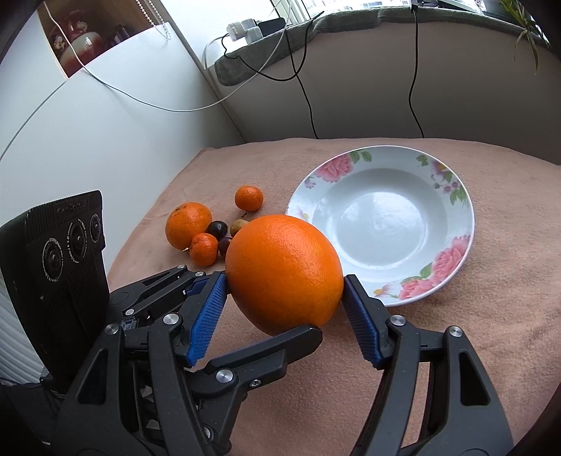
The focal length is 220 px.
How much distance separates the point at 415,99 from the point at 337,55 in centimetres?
16.9

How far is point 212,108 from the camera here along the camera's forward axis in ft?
1.742

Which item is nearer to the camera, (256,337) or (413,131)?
(256,337)

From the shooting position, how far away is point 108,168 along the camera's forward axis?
13.12 inches

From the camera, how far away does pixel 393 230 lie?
0.612 feet

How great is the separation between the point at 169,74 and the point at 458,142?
617mm

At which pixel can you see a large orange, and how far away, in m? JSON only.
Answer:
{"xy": [281, 252], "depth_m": 0.097}

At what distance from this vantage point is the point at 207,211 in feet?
0.974

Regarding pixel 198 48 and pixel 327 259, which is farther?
pixel 198 48

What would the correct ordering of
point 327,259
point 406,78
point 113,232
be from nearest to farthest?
1. point 327,259
2. point 406,78
3. point 113,232

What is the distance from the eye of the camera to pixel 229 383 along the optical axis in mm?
59

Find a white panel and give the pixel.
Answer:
(87, 141)

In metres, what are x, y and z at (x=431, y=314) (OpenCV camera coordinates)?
(0.117, 0.073, 0.127)

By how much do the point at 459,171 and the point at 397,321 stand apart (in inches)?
8.93

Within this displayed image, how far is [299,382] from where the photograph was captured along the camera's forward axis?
0.136 m

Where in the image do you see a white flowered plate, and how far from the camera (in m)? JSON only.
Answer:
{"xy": [456, 216], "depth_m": 0.140}

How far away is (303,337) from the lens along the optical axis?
0.280 feet

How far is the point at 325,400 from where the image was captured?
11.9 cm

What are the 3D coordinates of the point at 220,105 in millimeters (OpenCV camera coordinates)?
(-179, -339, 550)

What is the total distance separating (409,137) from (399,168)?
246mm
